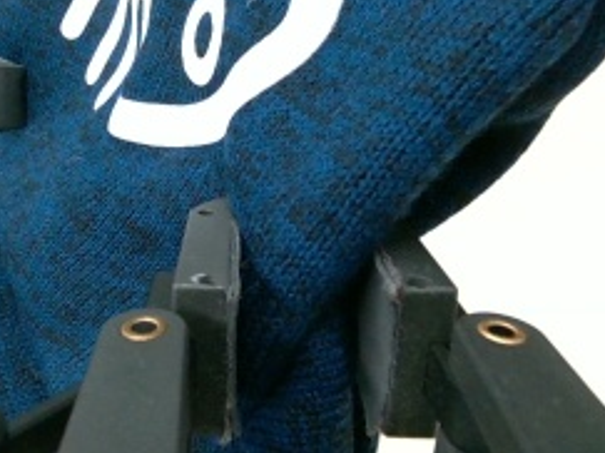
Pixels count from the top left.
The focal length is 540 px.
Pixel (344, 272) has a depth from the camera of 81 mm.
Pixel (461, 282) sits 325 mm from the camera.
Checking pixel (329, 175) against pixel (56, 130), the one with less depth is pixel (329, 175).
